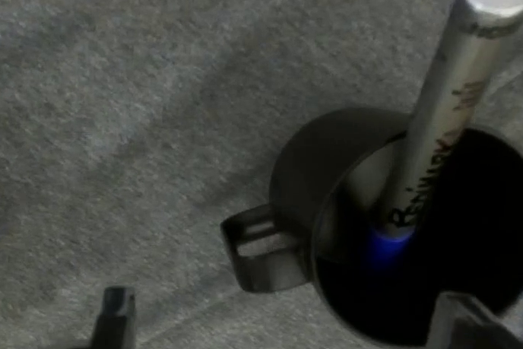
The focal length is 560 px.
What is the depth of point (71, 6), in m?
0.266
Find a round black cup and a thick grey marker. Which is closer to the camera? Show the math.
Round black cup: at (476, 249), depth ≈ 22.6 cm
Thick grey marker: at (448, 100), depth ≈ 14.6 cm
Depths: 14.6 < 22.6
Answer: thick grey marker
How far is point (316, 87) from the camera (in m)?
0.283
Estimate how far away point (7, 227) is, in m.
0.298
